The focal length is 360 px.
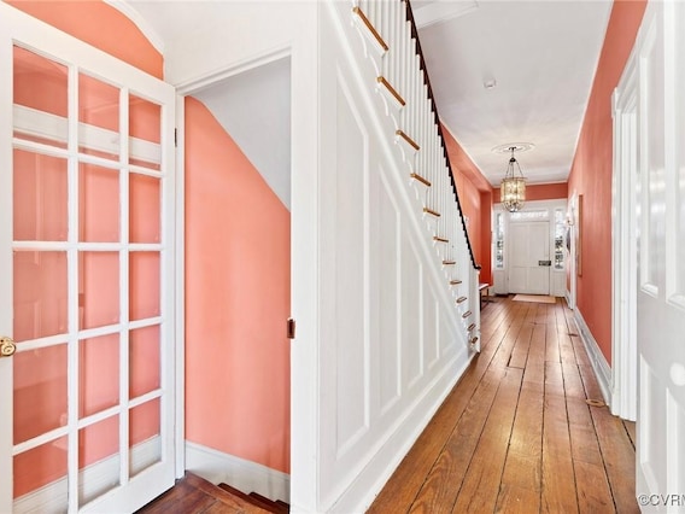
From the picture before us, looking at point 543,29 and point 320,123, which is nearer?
point 320,123

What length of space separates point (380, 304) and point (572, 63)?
3.52m

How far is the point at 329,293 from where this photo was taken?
4.67ft

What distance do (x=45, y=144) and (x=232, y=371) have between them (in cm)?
149

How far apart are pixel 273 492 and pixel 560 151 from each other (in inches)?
274

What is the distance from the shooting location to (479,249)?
918cm

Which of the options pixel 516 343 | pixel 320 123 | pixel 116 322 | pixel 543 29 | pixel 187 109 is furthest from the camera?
pixel 516 343

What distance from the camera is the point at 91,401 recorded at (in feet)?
5.16

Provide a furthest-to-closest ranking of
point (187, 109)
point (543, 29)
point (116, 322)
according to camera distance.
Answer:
1. point (543, 29)
2. point (187, 109)
3. point (116, 322)

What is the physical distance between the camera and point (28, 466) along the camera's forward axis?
1.36 m

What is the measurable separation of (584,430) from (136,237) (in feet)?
9.30

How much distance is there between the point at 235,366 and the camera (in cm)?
219

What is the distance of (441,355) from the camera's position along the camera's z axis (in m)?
2.84

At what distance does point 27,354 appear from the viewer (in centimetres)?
135

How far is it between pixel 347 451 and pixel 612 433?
1.78m

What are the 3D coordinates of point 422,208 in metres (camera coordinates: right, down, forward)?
(0.52, -0.32, 2.41)

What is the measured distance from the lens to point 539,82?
4088 mm

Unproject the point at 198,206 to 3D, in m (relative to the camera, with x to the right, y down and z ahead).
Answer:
(-0.86, -0.30, 2.11)

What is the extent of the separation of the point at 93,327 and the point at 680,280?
6.96 ft

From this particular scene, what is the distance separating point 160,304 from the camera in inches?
73.6

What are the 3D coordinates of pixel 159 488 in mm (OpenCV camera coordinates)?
(-943, 1188, 1819)

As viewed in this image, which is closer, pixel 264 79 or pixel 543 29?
pixel 264 79
